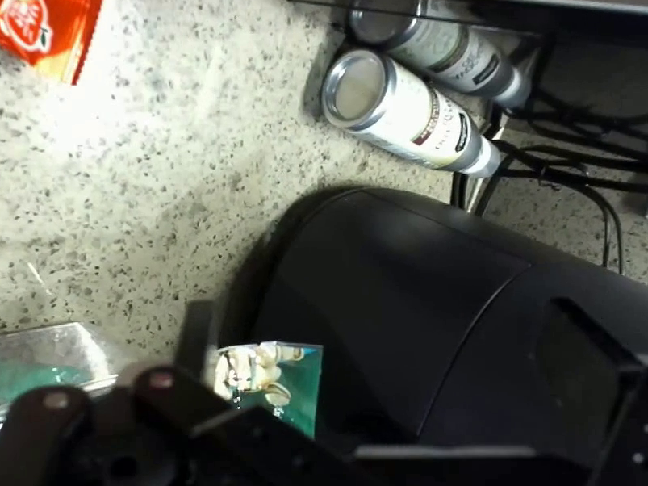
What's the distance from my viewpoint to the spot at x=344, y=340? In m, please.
~0.351 metres

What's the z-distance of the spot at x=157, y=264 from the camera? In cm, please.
~34.8 centimetres

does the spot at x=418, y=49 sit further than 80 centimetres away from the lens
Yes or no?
no

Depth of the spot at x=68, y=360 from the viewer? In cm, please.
~32.5 centimetres

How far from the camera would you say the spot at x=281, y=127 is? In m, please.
~0.385 metres

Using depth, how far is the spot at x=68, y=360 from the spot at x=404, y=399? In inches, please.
~7.5 inches

